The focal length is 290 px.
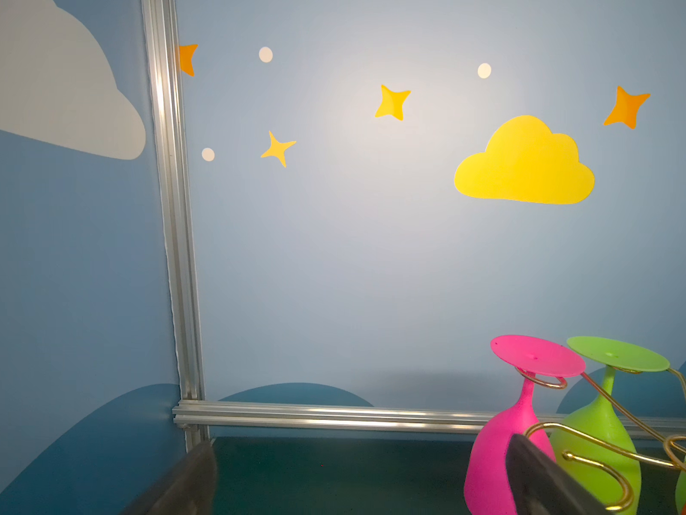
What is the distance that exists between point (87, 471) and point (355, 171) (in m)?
0.54

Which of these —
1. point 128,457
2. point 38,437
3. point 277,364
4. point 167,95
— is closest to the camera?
point 38,437

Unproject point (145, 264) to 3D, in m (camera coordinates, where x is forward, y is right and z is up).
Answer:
(0.473, -0.307, -0.012)

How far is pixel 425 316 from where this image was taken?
544 mm

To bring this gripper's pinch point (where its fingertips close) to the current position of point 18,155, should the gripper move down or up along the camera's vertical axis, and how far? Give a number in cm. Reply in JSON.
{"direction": "up", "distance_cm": 15.1}

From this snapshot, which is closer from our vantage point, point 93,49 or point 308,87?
point 93,49

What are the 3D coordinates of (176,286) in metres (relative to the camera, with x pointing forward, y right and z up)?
(0.520, -0.289, -0.049)

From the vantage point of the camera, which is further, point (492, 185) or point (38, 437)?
point (492, 185)

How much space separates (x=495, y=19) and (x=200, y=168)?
1.690ft

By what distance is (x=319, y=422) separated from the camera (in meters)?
0.53

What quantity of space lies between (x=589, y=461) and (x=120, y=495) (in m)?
0.59

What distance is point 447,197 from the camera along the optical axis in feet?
1.67

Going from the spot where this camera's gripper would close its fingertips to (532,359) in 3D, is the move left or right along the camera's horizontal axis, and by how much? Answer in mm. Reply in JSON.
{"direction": "right", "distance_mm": 163}

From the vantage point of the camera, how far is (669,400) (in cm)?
56.9

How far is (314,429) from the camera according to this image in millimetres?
547

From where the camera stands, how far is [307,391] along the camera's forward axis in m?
0.57

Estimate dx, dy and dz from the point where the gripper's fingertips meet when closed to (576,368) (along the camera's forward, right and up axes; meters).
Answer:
(0.136, 0.191, -0.027)

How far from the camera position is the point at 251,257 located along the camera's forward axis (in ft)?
1.75

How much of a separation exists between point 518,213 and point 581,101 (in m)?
0.19

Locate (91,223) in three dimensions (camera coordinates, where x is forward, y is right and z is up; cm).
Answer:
(38.2, -31.0, 3.7)

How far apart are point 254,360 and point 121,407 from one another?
207 mm

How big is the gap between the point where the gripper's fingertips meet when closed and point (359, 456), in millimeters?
546

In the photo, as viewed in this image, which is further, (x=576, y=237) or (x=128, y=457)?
(x=576, y=237)

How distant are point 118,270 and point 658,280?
3.044ft

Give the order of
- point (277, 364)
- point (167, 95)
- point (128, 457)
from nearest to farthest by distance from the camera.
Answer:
point (128, 457) → point (167, 95) → point (277, 364)

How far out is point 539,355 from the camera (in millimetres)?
245

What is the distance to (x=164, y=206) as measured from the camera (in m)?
0.50
